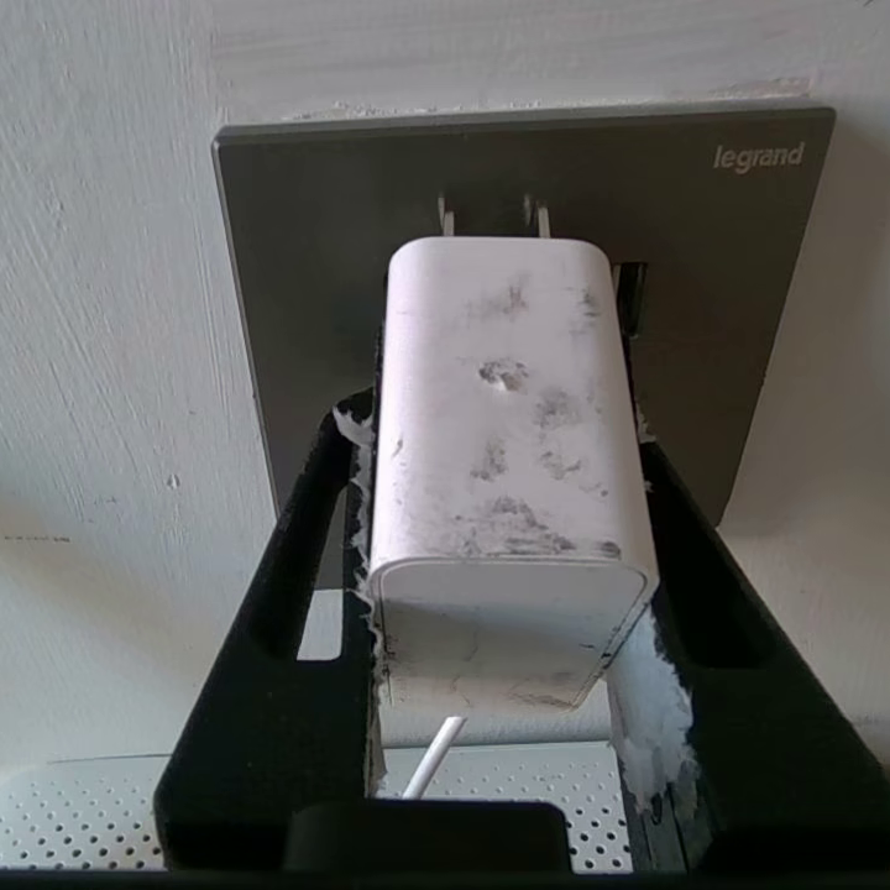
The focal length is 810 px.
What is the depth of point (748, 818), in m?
0.067
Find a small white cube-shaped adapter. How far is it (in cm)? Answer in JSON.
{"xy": [512, 579], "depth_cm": 8.6}
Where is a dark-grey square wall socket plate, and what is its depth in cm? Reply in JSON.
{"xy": [671, 183], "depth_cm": 11.4}
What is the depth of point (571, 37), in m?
0.110
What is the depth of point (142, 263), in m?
0.127
